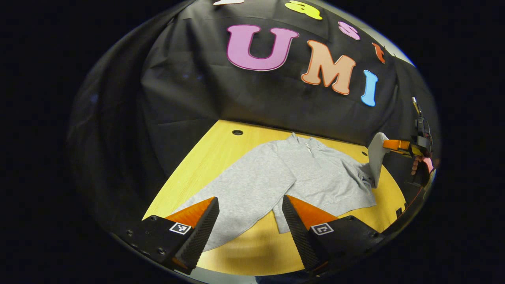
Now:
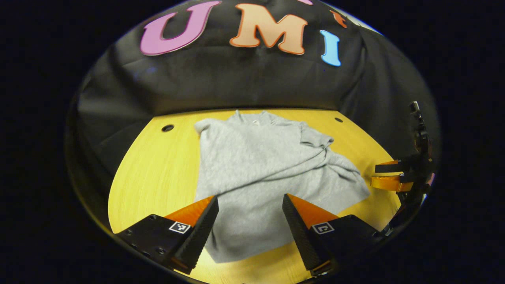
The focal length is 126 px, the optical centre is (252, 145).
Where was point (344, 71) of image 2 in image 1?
[376, 111]
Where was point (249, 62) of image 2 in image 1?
[309, 96]
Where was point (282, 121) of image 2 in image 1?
[325, 148]
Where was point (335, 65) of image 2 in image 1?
[370, 105]
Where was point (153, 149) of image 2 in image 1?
[227, 146]
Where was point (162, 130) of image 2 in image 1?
[232, 133]
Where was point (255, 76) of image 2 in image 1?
[312, 109]
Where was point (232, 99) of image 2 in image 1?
[290, 122]
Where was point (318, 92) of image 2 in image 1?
[352, 128]
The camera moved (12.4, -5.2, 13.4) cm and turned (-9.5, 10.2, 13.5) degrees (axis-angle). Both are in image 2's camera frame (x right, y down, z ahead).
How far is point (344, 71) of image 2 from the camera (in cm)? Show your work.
Match in image 1: (376, 111)
Lens distortion: too large to triangulate
Estimated depth ~ 46.0 cm
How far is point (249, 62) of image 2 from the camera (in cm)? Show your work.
Match in image 1: (309, 96)
Lens distortion: too large to triangulate
Estimated depth ~ 38.2 cm
